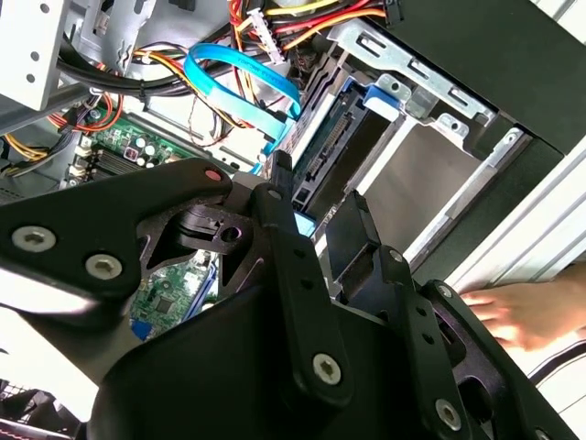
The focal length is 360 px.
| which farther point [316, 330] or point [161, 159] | Point [161, 159] |
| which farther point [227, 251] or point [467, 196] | Point [467, 196] |
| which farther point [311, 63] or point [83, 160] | Point [83, 160] |
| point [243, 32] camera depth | 150 mm |
